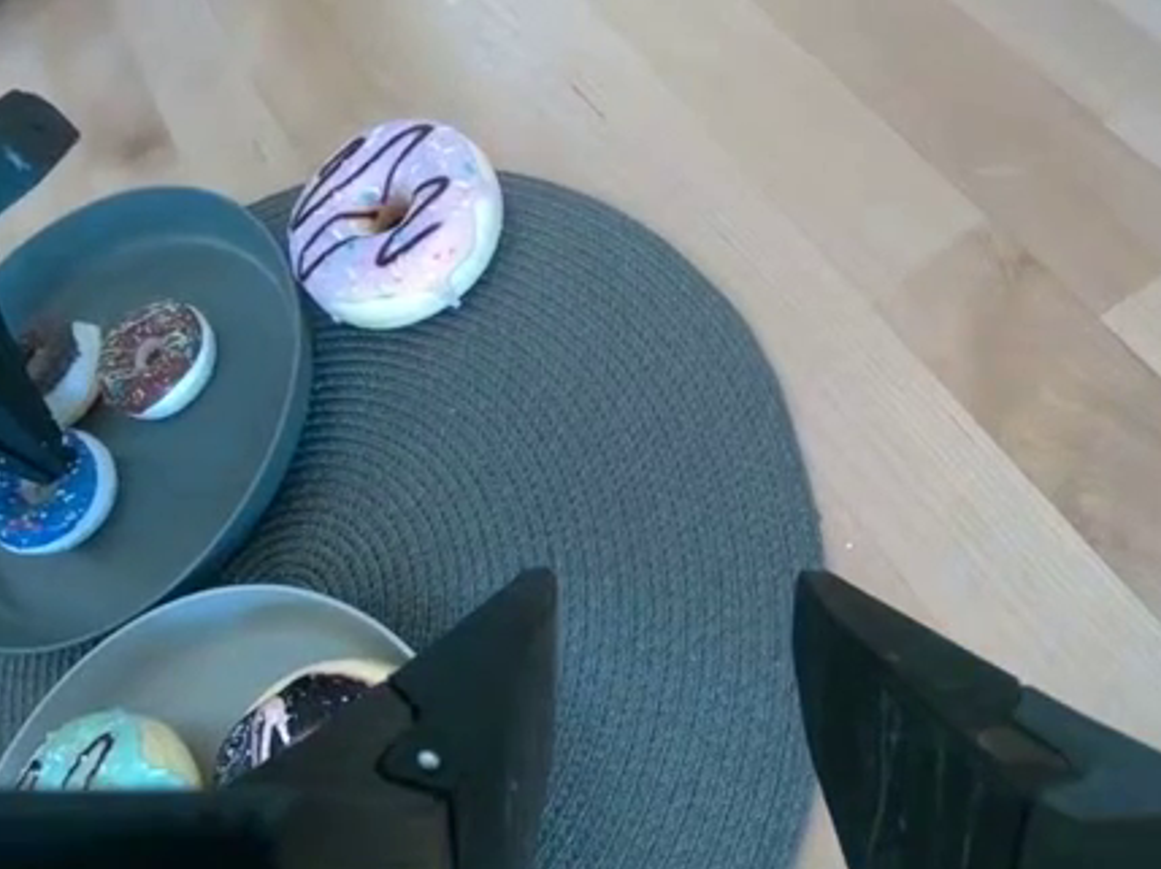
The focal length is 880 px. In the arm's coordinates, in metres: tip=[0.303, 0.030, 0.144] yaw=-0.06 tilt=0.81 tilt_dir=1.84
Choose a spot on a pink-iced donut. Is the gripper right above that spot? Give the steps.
Pink-iced donut: pixel (399, 209)
Where the gripper would land: (826, 746)
Error right in the picture ≈ -0.129 m
Error up in the picture ≈ 0.186 m
Picture right, in the arm's axes = (cos(yaw), sin(yaw)) = (cos(-0.06), sin(-0.06)) = (0.998, -0.060)
Picture up, in the arm's axes = (-sin(yaw), cos(yaw)) = (0.060, 0.998)
Move = error right × picture right + error up × picture up = -0.129 × (0.998, -0.060) + 0.186 × (0.060, 0.998) = (-0.118, 0.193) m
New position = tip + move = (0.303, 0.030) + (-0.118, 0.193) = (0.185, 0.223) m
Distance to move = √((-0.118)² + 0.193²) = 0.226 m
Lined up (within 0.02 m)? 0.226 ≥ 0.02, so no
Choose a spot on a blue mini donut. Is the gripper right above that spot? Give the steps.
Blue mini donut: pixel (44, 518)
Where the gripper would land: (826, 746)
Error right in the picture ≈ -0.278 m
Error up in the picture ≈ 0.089 m
Picture right, in the arm's axes = (cos(yaw), sin(yaw)) = (cos(-0.06), sin(-0.06)) = (0.998, -0.060)
Picture up, in the arm's axes = (-sin(yaw), cos(yaw)) = (0.060, 0.998)
Move = error right × picture right + error up × picture up = -0.278 × (0.998, -0.060) + 0.089 × (0.060, 0.998) = (-0.272, 0.106) m
New position = tip + move = (0.303, 0.030) + (-0.272, 0.106) = (0.031, 0.136) m
Distance to move = √((-0.272)² + 0.106²) = 0.292 m
Lined up (within 0.02 m)? 0.292 ≥ 0.02, so no
